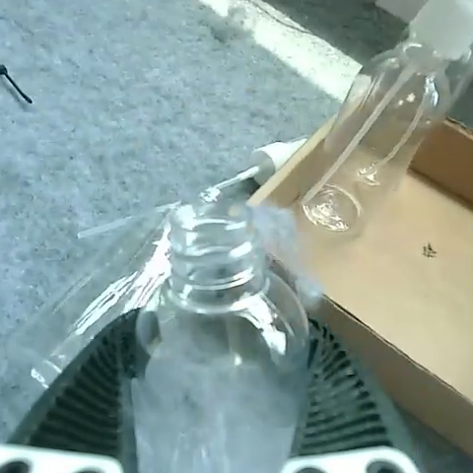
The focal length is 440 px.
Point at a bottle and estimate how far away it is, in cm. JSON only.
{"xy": [248, 330], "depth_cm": 10.5}
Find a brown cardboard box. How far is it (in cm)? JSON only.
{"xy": [445, 325], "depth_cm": 22.4}
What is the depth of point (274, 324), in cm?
10.5
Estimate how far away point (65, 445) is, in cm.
7.9
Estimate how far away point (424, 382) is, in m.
0.170
